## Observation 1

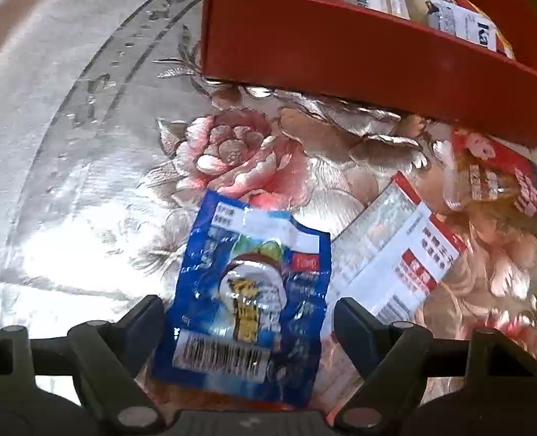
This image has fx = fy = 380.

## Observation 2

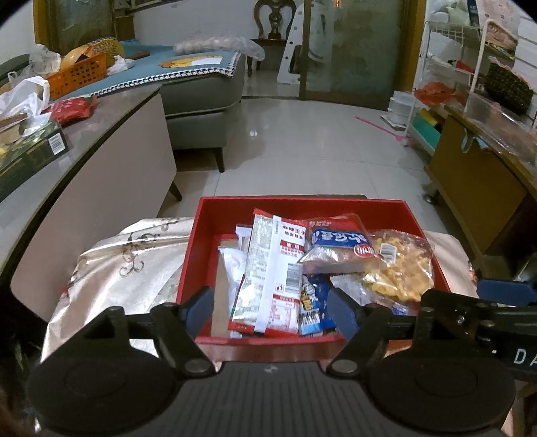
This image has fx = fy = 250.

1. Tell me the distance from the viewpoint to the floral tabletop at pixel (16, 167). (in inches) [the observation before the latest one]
approx. 7.0 inches
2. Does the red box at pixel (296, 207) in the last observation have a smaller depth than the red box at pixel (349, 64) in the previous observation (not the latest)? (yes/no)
no
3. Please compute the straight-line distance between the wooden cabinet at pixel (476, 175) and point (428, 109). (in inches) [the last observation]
approx. 24.1 inches
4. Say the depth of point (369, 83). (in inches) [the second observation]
approx. 57.6 inches
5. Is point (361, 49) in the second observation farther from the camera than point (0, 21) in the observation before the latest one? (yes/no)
yes
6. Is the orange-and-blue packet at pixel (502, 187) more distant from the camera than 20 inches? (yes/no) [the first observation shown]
no
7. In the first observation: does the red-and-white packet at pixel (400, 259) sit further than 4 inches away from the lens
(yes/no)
yes
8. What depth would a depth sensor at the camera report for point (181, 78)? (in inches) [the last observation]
approx. 23.7 inches
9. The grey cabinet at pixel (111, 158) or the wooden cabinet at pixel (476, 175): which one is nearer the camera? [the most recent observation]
the grey cabinet
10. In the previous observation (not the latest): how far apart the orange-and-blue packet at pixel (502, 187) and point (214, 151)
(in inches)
approx. 7.1 inches
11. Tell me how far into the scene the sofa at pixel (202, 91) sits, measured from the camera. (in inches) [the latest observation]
approx. 25.3 inches
